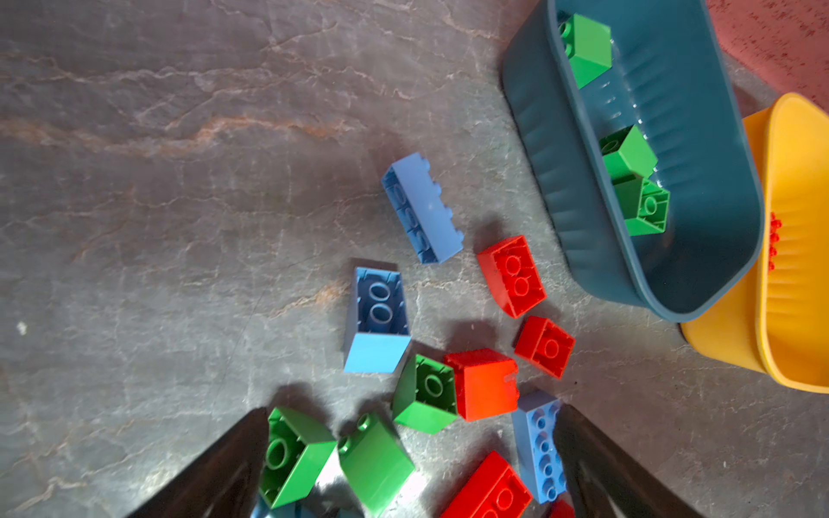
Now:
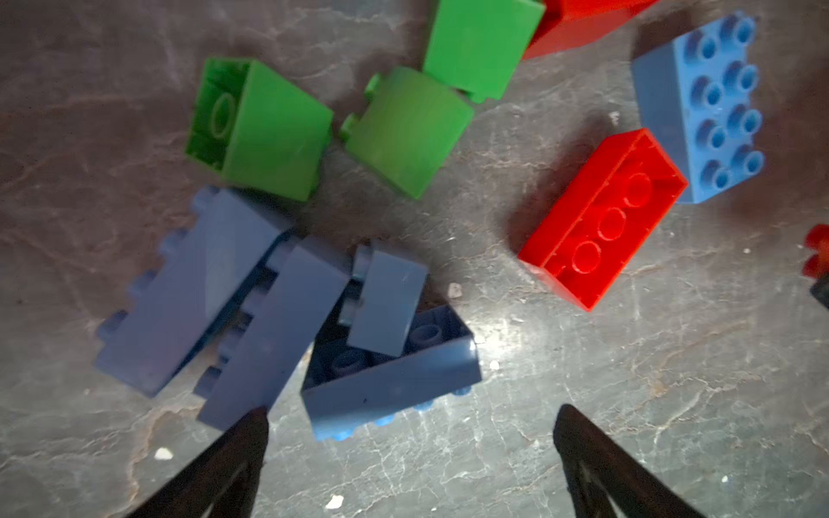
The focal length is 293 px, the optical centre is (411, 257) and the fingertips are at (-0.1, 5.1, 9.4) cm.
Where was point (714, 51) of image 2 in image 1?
[544, 425]
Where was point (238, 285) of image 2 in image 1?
out of view
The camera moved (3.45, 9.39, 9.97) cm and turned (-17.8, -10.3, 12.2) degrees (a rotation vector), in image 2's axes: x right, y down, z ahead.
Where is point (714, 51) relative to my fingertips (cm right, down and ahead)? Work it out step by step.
In image 1: (544, 425)
Lens distortion: small, but non-square pixels can throw off triangulation
Estimated depth ≈ 11.2 cm
Right of the camera ≈ 11.7 cm
Down from the camera ≈ -7.4 cm
Offset = (right, down, depth) - fingertips = (11.7, -7.4, 11.2) - (-0.1, 5.1, 9.4) = (11.8, -12.5, 1.8) cm
Would the fingertips close on that exact spot? no
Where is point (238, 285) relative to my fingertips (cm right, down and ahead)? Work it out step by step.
In image 1: out of view, so can't triangulate
Estimated depth ≈ 8.9 cm
Right of the camera = (x - centre x) × depth / focal length = (238 - 411) × 8.9 / 293 = -5.3 cm
Down from the camera = (y - centre y) × depth / focal length = (285 - 257) × 8.9 / 293 = 0.9 cm
Offset = (right, down, depth) - fingertips = (-5.3, 0.9, 8.9) - (-0.1, 5.1, 9.4) = (-5.2, -4.2, -0.5) cm
Would the fingertips close on that exact spot? no
